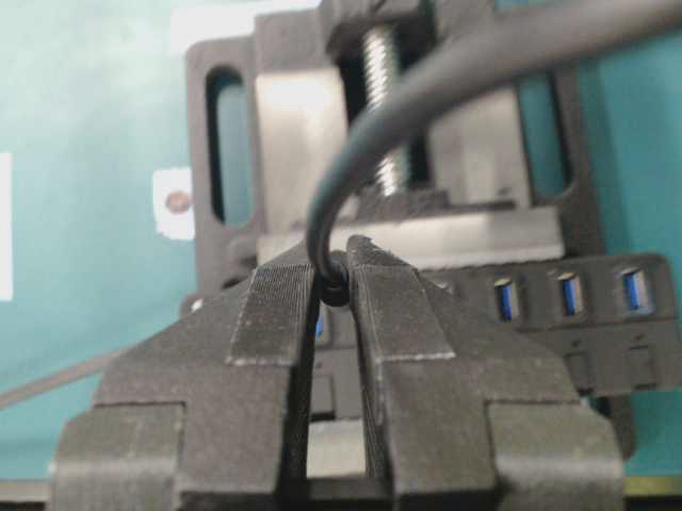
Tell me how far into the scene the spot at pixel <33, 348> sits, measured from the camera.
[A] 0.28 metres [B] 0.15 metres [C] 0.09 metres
A
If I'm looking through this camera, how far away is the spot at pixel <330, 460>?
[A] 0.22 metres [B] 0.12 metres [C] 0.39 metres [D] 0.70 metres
A
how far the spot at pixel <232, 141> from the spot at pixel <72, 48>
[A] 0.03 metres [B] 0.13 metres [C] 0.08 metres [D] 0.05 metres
C
